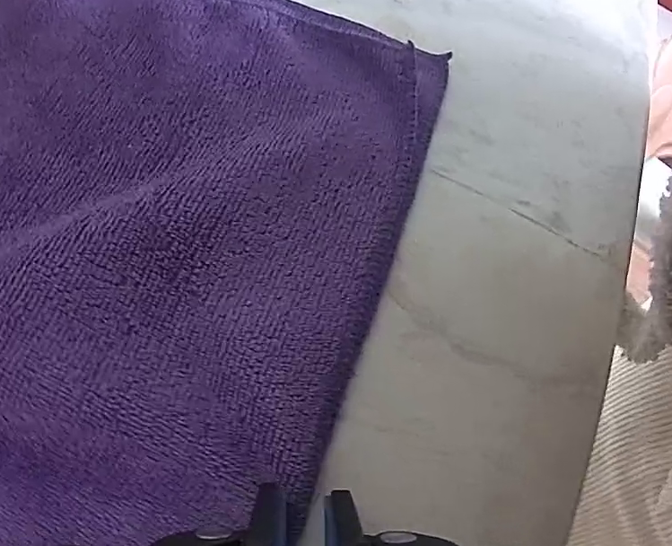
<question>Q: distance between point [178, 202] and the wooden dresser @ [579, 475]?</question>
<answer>Not in this picture</answer>
